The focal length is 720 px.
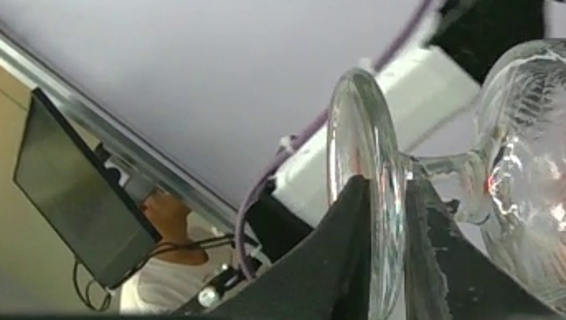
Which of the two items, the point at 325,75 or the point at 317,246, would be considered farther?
the point at 325,75

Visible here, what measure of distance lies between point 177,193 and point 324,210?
0.427 meters

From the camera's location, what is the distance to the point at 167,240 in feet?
3.088

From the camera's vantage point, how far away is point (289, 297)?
85 mm

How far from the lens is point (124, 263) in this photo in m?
0.839

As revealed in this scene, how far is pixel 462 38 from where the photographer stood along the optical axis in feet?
1.391

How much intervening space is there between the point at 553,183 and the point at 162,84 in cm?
80.1

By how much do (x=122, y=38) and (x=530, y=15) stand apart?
1.977ft

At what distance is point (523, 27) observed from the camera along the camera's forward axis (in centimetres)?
40.6

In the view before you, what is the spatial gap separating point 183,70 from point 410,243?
0.815 metres

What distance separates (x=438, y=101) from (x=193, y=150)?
52.6 cm

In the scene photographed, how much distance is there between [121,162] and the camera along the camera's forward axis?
0.930 metres

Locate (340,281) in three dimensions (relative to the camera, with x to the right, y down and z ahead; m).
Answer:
(0.007, 0.015, 0.090)

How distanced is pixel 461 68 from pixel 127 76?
0.568 meters

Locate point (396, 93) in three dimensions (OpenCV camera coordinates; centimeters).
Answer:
(7.6, -4.4, 46.5)

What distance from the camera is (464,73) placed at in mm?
435

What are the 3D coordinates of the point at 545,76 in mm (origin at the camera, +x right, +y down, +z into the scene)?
(57, -18, 149)

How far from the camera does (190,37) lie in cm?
87.9

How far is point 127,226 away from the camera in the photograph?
79.2cm
